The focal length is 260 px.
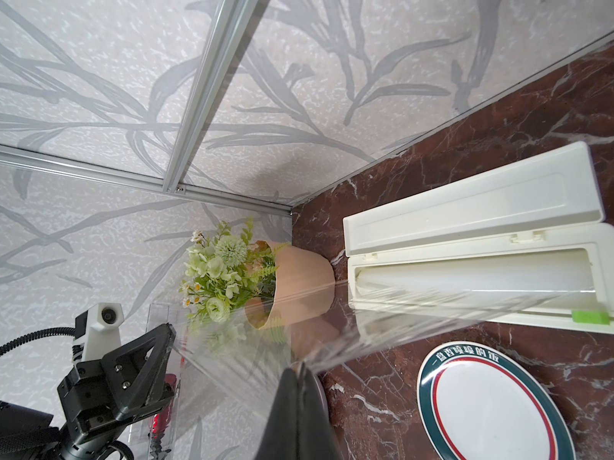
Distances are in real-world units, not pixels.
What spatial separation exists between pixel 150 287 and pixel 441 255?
0.685m

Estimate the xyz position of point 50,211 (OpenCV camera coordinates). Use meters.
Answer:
(-0.607, -0.040, 0.582)

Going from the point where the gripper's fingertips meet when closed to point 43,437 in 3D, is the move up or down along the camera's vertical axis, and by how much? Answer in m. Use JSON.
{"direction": "down", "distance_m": 0.151}

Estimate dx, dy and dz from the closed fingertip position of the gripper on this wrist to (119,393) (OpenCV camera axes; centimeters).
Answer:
(-19.0, 10.7, 16.3)

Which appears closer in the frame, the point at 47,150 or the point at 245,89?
the point at 245,89

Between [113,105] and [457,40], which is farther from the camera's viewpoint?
[113,105]

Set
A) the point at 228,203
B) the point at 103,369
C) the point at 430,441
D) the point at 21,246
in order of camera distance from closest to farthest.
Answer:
the point at 103,369
the point at 430,441
the point at 21,246
the point at 228,203

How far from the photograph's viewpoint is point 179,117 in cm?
47.2

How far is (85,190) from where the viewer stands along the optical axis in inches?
24.58

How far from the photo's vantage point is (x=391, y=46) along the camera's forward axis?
0.351 meters

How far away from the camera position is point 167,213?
72.4 centimetres

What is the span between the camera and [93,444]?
0.252m

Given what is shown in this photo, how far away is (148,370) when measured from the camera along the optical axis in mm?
265

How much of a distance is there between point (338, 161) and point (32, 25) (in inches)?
21.05

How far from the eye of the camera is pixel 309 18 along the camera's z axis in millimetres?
311

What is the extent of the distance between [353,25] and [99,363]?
0.470 m

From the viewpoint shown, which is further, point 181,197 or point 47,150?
point 181,197

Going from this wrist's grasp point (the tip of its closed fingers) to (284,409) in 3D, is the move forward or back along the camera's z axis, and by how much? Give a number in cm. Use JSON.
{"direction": "back", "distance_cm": 2.2}

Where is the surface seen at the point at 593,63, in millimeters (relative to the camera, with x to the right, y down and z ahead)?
(340, -186, 327)

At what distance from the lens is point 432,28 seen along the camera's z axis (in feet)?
1.077

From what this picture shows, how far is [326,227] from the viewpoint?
71.7cm

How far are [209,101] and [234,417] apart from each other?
2.531 feet

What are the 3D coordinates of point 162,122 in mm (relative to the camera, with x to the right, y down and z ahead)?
(-278, -193, 484)

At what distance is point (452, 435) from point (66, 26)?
740 millimetres

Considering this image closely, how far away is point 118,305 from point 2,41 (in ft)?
1.183

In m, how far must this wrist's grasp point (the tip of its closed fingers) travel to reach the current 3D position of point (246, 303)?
0.485

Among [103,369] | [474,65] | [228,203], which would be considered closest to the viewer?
[103,369]
